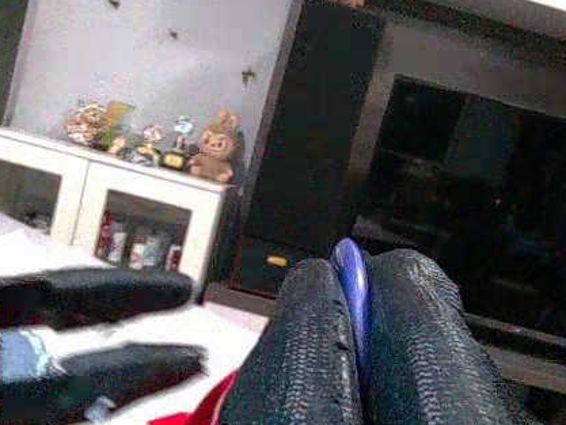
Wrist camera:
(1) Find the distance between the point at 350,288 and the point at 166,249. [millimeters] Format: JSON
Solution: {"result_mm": 1498}
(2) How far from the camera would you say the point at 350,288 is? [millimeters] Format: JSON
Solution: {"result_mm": 79}
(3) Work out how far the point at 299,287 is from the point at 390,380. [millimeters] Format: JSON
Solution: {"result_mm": 21}
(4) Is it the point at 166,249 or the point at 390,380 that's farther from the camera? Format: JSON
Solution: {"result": "point at 166,249"}
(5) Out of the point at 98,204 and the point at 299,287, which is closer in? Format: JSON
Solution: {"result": "point at 299,287"}
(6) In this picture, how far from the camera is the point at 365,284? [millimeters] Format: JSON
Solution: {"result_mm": 80}
